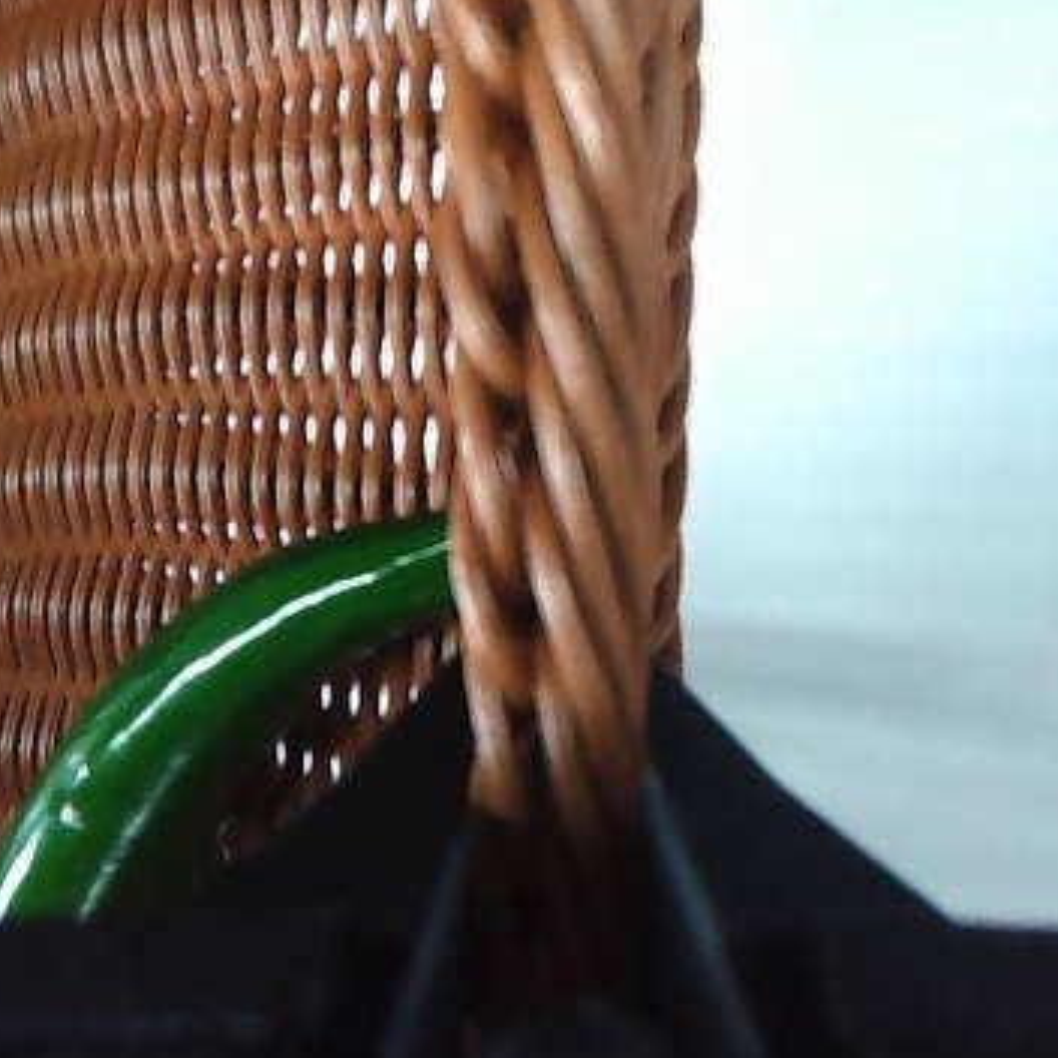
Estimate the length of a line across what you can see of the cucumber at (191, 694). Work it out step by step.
Actual size: about 2.0 cm
Edge pixels: (144, 645), (250, 755)
Apparent size = sqrt((250 - 144)^2 + (755 - 645)^2) = 153 px
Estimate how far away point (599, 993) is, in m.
0.10
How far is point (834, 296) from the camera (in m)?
0.33
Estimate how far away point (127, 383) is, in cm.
23.9
